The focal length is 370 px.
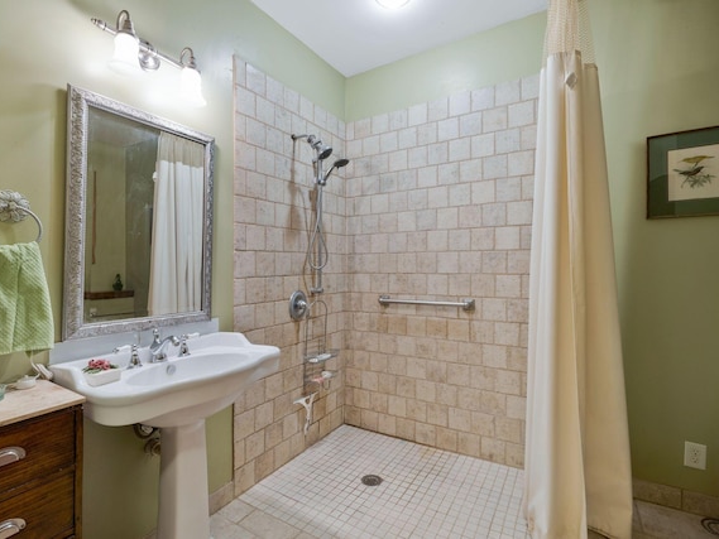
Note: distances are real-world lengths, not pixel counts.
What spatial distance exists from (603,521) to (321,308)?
1.82m

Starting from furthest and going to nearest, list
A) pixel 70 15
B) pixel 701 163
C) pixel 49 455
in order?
1. pixel 701 163
2. pixel 70 15
3. pixel 49 455

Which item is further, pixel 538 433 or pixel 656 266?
pixel 656 266

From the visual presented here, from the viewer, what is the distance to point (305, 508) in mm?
1876

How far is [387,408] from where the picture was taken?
2.66m

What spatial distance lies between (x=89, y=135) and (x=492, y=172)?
2035mm

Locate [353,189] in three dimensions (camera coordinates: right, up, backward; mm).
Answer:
(-48, 599, -2791)

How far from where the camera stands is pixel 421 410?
253 centimetres

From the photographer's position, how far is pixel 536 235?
170 cm

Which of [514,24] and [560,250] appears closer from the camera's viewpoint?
[560,250]

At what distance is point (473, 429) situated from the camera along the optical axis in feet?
7.72

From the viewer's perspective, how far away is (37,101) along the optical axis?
1256 millimetres

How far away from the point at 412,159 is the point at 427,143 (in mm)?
143

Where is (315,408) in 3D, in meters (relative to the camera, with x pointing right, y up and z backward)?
(-0.30, -0.95, -2.53)

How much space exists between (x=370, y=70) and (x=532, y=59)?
111cm

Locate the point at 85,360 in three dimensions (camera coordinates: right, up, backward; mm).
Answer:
(-1006, -334, -1349)

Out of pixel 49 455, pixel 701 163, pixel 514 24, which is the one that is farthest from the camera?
pixel 514 24

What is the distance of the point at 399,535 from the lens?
1.70 m

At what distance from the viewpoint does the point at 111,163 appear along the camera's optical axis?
1.46 meters

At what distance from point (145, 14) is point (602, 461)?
2.76 metres

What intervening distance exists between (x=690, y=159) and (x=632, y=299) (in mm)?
724

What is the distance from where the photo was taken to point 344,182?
2.80 m

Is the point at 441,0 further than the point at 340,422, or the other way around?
the point at 340,422
